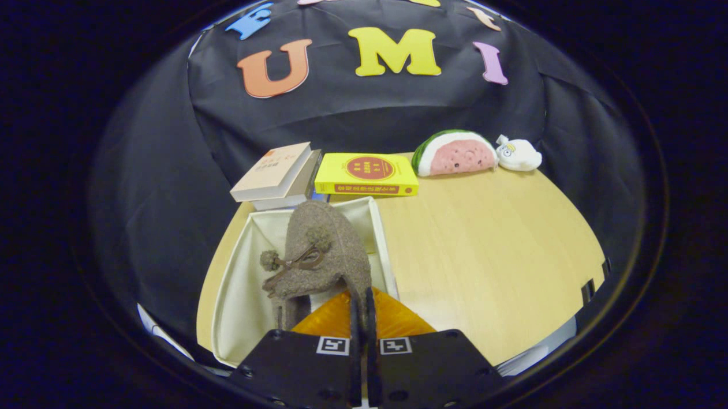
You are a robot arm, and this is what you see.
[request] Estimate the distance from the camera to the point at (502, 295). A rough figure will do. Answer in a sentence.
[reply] The camera is separated from the point at (502, 295) by 9 in.
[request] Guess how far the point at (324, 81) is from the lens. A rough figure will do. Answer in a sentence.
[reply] Looking through the camera, the point at (324, 81) is about 22 in away.
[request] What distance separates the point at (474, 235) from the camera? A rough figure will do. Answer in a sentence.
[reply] The camera is separated from the point at (474, 235) by 14 in.
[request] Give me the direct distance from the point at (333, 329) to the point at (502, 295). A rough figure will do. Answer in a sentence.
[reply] The vector from the point at (333, 329) to the point at (502, 295) has a length of 13 in.
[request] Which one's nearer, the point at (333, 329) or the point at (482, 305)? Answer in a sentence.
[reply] The point at (333, 329) and the point at (482, 305) differ in depth, and the closer of them is the point at (333, 329).
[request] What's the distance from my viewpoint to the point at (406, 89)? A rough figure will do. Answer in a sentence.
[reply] The camera is separated from the point at (406, 89) by 24 in.
